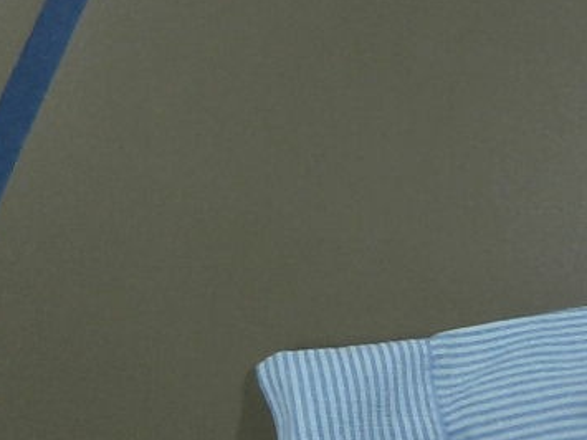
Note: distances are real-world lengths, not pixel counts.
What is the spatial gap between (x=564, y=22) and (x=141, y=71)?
12.6 centimetres

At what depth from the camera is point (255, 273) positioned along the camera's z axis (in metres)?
0.193

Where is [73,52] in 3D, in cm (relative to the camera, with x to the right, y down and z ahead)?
(-5.8, -4.4, 20.7)

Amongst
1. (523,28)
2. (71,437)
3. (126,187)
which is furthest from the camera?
(523,28)

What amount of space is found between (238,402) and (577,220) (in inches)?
4.10

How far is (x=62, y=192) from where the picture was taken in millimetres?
195

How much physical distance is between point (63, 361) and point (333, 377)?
6.2cm

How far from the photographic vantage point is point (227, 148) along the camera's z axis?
0.203m

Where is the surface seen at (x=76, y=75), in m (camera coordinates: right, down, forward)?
(-0.056, -0.038, 0.205)

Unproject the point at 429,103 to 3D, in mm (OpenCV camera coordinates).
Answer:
(38, -33, 215)

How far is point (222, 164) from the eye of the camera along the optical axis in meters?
0.202

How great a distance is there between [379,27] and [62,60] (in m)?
0.087

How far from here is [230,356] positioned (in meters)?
0.186

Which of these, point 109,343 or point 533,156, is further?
point 533,156

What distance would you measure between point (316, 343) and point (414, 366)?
25mm

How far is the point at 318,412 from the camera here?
0.568 feet

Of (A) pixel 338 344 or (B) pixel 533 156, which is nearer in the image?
(A) pixel 338 344

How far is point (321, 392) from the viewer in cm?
17.6

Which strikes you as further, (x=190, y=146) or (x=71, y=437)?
(x=190, y=146)

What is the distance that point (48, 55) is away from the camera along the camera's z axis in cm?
20.6

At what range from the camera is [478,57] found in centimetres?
22.2

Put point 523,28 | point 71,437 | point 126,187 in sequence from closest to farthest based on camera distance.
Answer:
point 71,437 → point 126,187 → point 523,28

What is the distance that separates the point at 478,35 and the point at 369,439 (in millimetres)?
122
